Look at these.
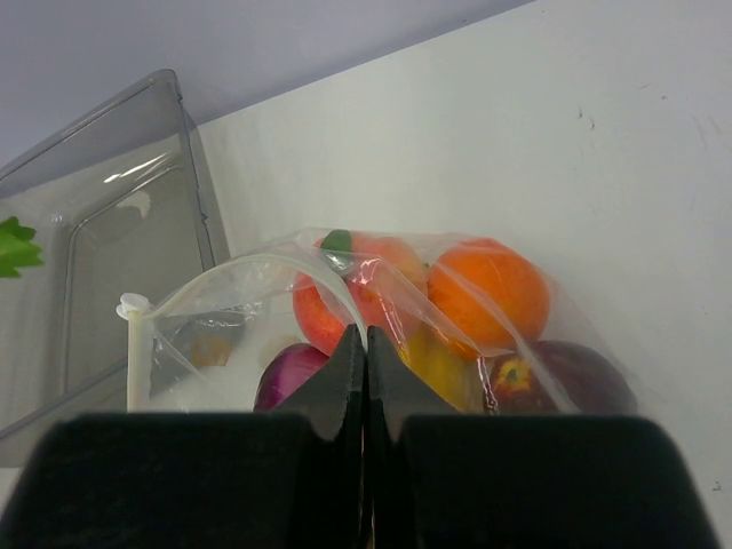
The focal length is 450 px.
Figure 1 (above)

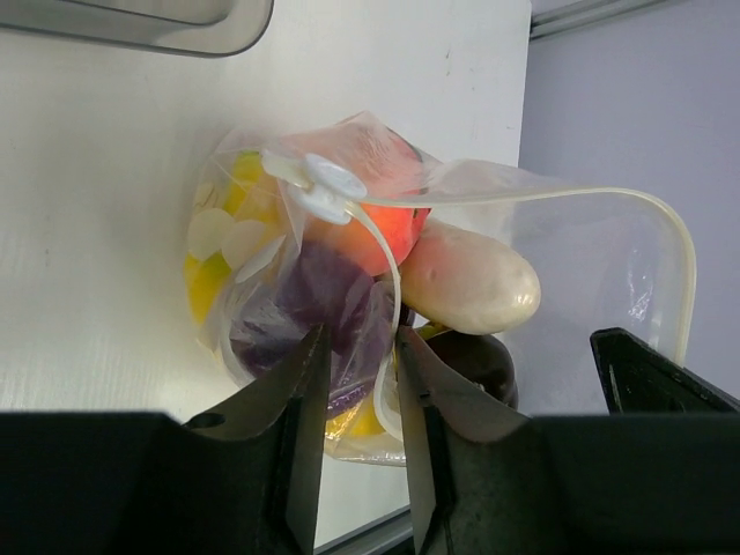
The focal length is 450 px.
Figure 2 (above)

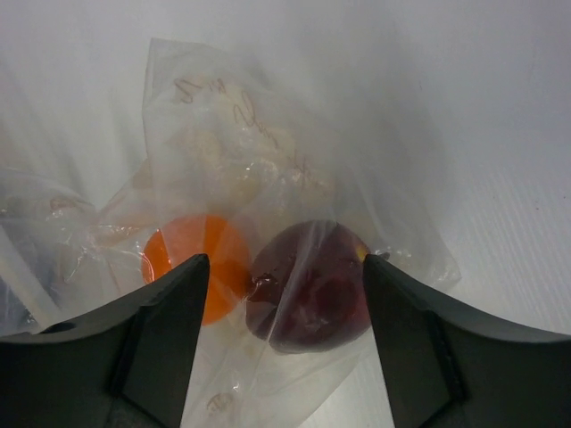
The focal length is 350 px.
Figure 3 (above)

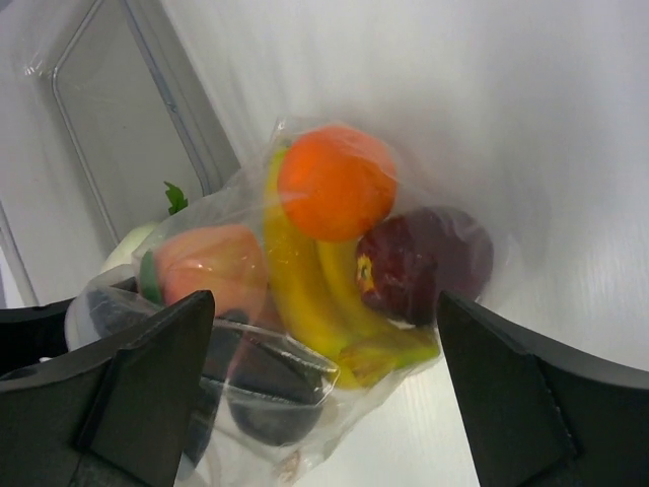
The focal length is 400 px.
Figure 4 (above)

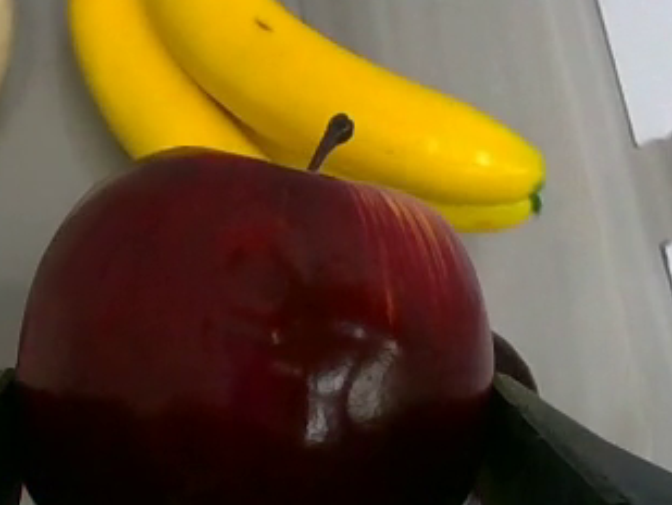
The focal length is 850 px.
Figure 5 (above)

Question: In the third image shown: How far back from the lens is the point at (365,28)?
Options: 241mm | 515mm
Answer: 241mm

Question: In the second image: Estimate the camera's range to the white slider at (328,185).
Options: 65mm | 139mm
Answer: 139mm

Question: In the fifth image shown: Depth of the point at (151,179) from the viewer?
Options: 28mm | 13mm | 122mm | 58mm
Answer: 122mm

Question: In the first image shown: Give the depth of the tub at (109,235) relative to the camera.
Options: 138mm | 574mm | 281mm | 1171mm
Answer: 574mm

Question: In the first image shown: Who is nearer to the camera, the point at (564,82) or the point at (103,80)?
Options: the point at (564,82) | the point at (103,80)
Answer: the point at (564,82)

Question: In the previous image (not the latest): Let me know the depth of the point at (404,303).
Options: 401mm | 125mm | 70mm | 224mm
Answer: 224mm

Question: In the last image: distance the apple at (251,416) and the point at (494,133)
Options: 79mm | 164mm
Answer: 164mm

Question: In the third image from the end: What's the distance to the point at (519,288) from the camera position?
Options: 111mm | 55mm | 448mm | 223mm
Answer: 223mm

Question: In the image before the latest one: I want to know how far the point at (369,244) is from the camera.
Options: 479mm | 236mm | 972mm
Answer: 236mm

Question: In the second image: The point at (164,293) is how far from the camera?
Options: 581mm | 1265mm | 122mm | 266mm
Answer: 266mm

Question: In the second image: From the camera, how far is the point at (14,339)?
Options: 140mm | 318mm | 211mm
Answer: 211mm

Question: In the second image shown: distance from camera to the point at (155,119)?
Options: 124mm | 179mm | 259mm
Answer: 259mm

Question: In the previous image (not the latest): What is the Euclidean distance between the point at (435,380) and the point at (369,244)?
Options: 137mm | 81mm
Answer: 137mm

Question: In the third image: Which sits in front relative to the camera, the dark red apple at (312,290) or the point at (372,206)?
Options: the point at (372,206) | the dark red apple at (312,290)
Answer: the dark red apple at (312,290)

